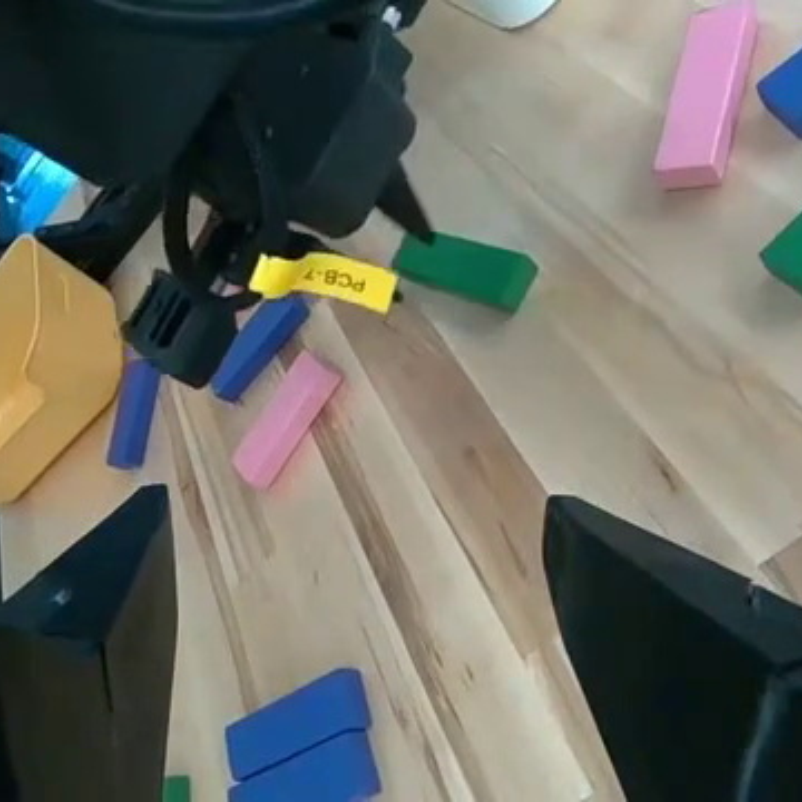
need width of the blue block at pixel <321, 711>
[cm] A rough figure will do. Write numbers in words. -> Two centimetres.
